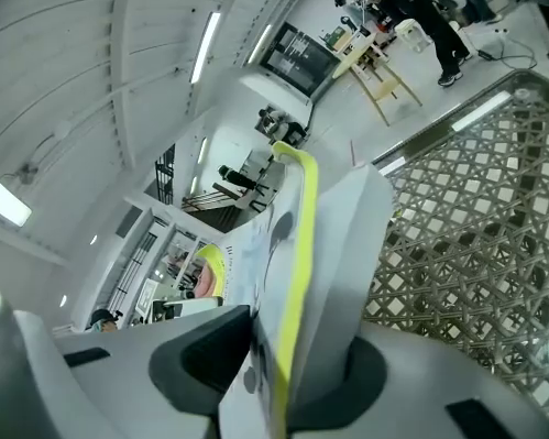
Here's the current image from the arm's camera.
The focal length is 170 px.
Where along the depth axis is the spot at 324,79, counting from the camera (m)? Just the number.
4.930

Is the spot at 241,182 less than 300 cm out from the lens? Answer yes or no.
No

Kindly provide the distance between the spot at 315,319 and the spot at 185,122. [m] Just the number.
4.629

